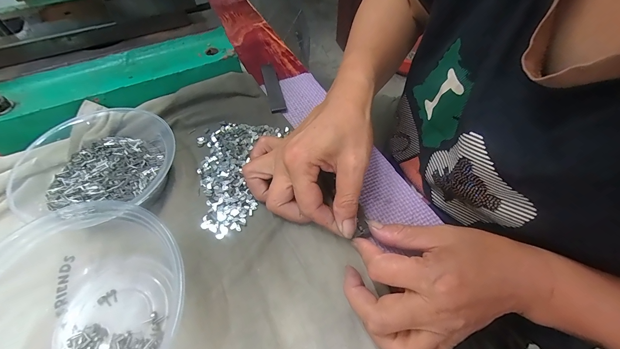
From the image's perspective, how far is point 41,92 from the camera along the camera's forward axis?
27.6cm

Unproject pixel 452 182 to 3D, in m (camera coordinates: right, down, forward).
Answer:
(0.123, 0.007, 0.237)

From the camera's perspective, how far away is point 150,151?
10.72 inches

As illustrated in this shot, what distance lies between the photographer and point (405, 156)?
13.26 inches

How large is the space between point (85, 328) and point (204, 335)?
88 mm

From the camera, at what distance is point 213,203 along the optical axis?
0.821 feet

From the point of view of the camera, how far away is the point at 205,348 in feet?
0.620

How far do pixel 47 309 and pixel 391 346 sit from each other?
10.15 inches

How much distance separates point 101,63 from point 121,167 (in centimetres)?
13.1

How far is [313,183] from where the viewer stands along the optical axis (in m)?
0.208

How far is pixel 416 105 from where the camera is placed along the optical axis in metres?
0.322

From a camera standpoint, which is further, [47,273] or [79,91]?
[79,91]

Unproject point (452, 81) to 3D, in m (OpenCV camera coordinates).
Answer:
(0.129, -0.084, 0.250)

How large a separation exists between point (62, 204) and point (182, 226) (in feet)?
0.317

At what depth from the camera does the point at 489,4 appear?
0.698 ft

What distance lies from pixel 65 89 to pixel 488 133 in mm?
393

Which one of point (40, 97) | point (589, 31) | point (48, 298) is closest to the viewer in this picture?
point (589, 31)

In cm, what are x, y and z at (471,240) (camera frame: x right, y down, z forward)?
(11.2, 4.6, 19.1)

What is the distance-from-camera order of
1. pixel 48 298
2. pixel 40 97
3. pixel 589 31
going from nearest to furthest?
pixel 589 31 < pixel 48 298 < pixel 40 97

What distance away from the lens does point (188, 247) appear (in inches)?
8.98

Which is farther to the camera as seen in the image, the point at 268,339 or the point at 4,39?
the point at 4,39

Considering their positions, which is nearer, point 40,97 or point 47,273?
point 47,273

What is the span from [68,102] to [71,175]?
82 mm
